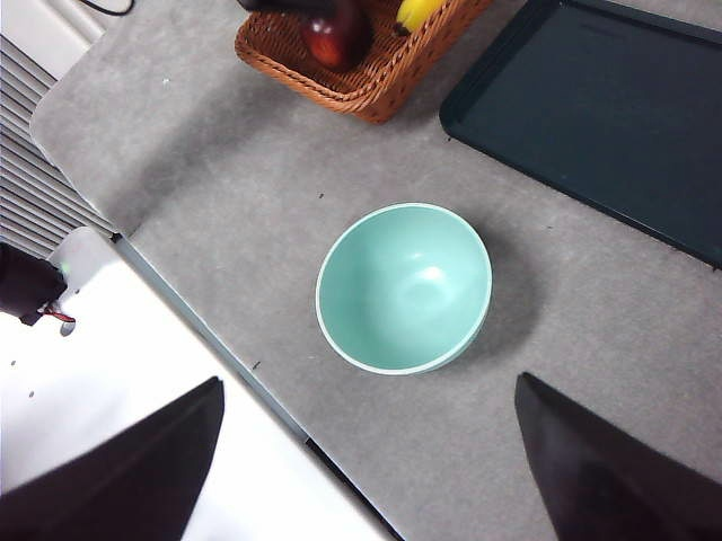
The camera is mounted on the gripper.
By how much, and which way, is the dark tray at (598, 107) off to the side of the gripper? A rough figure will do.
17 cm to the right
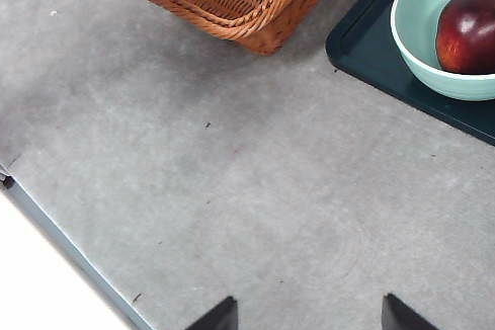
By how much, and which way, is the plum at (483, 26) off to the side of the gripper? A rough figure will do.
11 cm to the right
